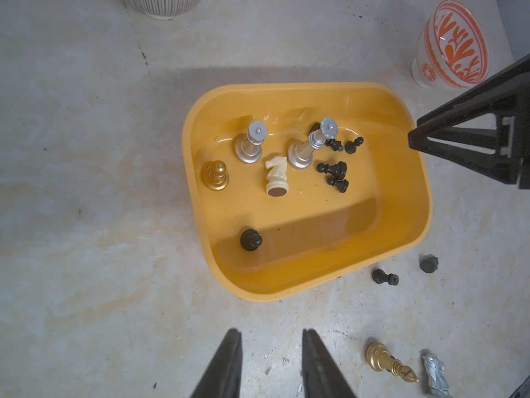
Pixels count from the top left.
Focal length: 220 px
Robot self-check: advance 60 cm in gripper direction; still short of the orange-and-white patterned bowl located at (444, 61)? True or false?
false
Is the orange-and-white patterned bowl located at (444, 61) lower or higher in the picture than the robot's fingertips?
higher
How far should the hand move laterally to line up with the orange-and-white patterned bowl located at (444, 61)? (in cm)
right 23.3
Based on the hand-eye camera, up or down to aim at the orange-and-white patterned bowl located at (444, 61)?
up
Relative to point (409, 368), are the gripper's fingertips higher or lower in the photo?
higher
